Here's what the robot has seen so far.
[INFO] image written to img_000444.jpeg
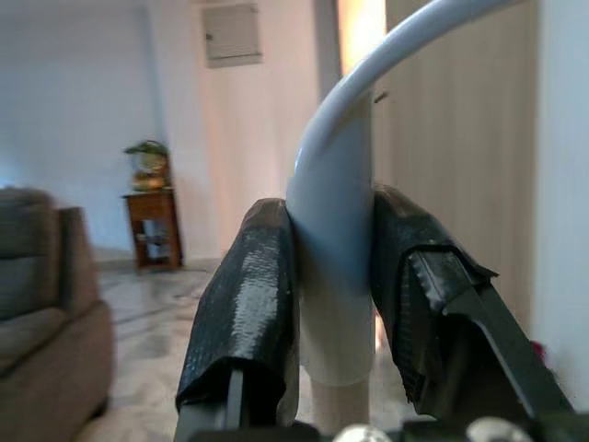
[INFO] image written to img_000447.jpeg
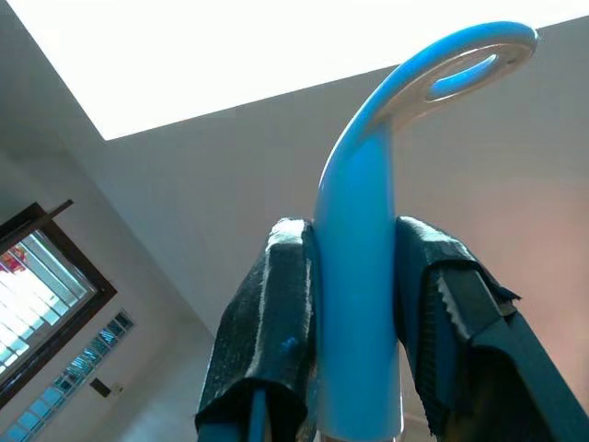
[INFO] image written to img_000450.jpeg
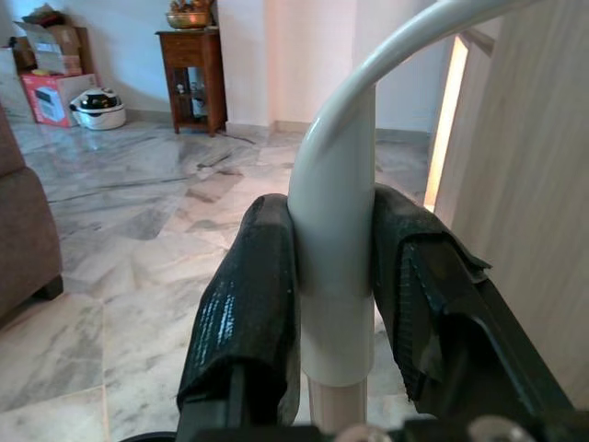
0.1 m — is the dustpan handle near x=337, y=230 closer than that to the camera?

Yes.

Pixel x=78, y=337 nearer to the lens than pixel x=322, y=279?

No.

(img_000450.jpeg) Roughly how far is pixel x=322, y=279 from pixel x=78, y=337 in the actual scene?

1.198 m.

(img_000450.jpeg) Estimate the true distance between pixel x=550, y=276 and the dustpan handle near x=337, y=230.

0.675 m.

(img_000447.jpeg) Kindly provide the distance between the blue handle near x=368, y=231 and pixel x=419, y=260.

0.016 m.

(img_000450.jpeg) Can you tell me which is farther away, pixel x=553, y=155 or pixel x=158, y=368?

Pixel x=158, y=368.

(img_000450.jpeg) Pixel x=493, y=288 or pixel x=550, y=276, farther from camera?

Pixel x=550, y=276.

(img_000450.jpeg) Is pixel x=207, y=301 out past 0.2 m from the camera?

No.

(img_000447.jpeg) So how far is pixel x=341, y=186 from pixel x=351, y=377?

0.043 m.

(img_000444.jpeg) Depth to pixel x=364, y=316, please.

0.092 m.

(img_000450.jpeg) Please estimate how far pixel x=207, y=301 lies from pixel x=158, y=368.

1.026 m.

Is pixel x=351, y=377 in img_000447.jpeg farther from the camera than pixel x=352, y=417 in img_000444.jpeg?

No.

